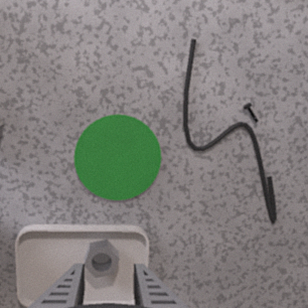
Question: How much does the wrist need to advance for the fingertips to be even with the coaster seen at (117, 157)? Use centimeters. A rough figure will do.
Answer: about 26 centimeters

